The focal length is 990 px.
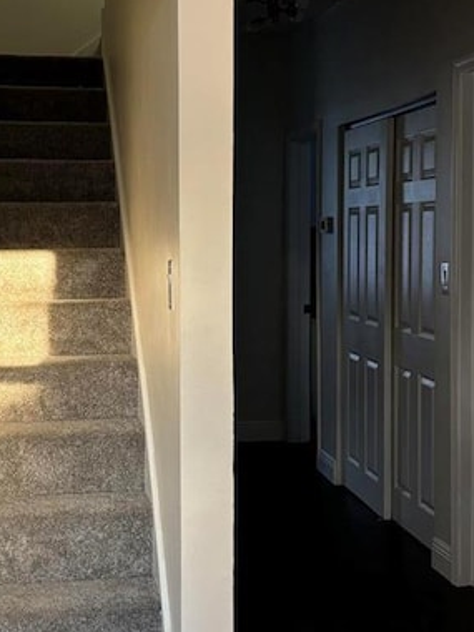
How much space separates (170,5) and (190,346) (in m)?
0.82

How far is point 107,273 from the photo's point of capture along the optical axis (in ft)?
12.1

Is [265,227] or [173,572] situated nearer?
[173,572]

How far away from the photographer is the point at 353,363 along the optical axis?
5.17 meters

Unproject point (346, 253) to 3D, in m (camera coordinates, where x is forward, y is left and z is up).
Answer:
(5.17, -0.57, 0.33)

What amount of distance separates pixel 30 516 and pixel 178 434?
2.25 ft

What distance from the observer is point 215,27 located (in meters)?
2.23

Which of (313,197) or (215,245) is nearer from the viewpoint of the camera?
(215,245)

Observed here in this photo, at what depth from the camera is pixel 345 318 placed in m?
5.26

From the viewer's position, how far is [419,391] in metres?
4.32

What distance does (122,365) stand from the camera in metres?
3.25

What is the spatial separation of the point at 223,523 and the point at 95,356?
1213 mm

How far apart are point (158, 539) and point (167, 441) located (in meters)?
0.34

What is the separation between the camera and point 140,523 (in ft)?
9.30

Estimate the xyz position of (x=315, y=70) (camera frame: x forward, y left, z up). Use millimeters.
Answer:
(5491, -433, 1365)

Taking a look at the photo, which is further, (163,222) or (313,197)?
(313,197)

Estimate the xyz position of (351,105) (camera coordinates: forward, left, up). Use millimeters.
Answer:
(4919, -568, 1046)

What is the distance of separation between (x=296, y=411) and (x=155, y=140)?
3.84 meters

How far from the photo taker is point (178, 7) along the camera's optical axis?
2218 millimetres

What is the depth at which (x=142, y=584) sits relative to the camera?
2779 mm

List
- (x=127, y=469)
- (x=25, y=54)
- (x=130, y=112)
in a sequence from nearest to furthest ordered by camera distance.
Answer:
(x=127, y=469) < (x=130, y=112) < (x=25, y=54)

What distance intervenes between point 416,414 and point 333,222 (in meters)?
1.38

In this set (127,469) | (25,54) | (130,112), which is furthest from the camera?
(25,54)
